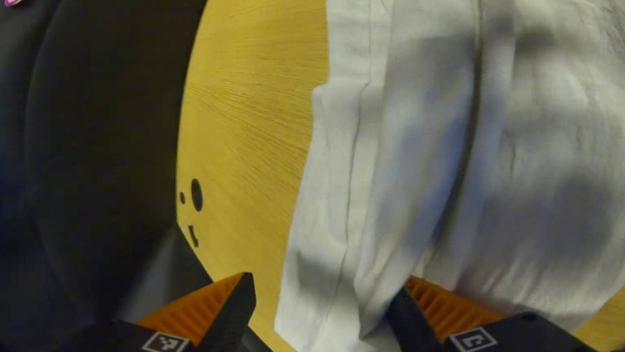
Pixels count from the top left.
Input: Tell me the distance between the camera and the bench at (257, 68).
1: 39.5 in
2: 18.6 in
3: 8.8 in
Output: 3
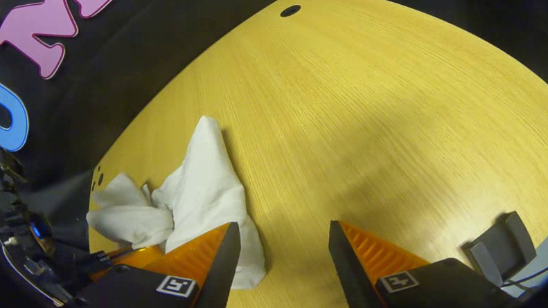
Input: Tell me the distance between the camera and the spot at pixel (326, 11).
1: 5.1 in
2: 8.2 in
3: 13.3 in
4: 21.5 in
Output: 3
